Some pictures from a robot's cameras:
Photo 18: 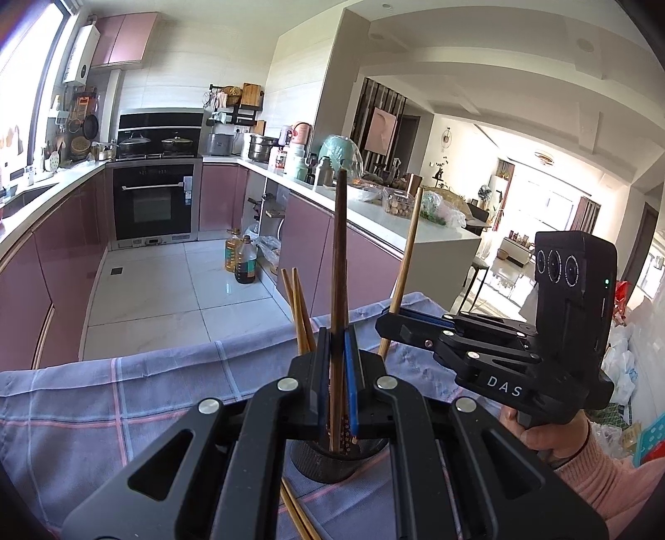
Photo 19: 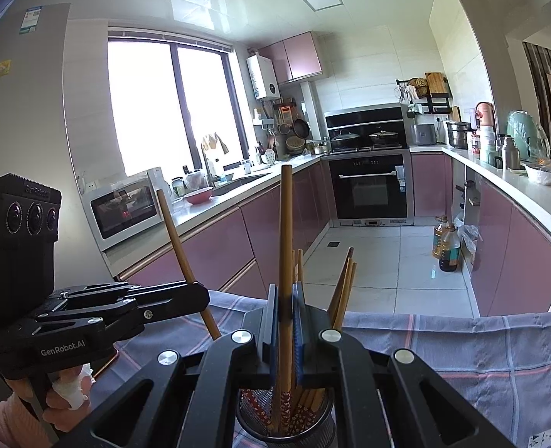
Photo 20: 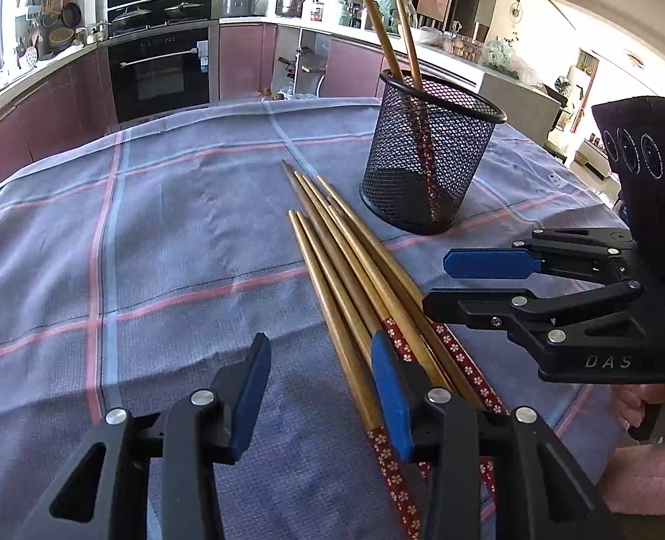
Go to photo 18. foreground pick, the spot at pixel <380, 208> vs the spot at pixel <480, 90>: the spot at pixel <380, 208>
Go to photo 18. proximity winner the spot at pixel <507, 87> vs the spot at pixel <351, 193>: the spot at pixel <351, 193>
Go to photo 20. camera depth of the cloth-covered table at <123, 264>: 0.15 m
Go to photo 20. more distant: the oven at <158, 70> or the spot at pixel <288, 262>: the oven at <158, 70>
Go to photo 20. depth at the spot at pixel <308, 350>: 0.14 m
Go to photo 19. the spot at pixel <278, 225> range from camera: 1.59 m
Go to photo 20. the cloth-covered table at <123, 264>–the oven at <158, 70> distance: 2.26 m
